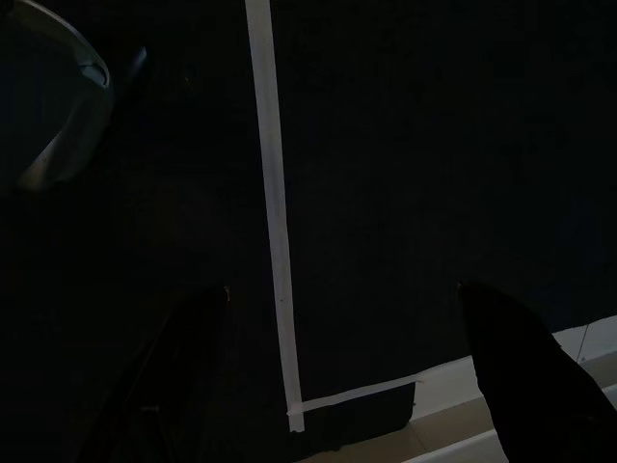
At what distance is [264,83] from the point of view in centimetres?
30.5

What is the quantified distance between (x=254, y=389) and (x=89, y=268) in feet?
0.663

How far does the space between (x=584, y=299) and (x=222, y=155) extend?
484mm

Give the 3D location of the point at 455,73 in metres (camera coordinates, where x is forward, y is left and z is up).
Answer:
(0.341, -0.128, 0.134)

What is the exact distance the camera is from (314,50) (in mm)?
306

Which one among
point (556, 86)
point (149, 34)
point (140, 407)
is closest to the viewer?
point (140, 407)

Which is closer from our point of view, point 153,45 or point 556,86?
point 153,45

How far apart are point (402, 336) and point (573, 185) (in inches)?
9.73

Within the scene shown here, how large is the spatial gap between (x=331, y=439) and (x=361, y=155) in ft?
1.110

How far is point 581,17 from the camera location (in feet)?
1.155

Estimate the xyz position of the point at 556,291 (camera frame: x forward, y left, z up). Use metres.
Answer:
(0.477, -0.304, -0.080)

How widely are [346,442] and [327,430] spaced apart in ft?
0.127

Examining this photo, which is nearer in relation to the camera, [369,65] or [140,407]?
[140,407]

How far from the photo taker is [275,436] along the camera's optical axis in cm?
43.6

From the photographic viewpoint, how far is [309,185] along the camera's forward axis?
34.5cm

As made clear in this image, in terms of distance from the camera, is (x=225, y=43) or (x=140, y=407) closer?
(x=140, y=407)

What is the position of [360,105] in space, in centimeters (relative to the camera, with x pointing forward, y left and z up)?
(33.1, -4.3, 10.3)

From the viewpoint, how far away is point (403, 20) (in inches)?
12.33

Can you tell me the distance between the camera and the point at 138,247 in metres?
0.322

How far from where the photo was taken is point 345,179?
35.2 cm

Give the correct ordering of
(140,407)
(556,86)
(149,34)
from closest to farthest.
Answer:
1. (140,407)
2. (149,34)
3. (556,86)

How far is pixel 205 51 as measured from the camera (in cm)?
28.6

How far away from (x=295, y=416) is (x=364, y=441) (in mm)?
124
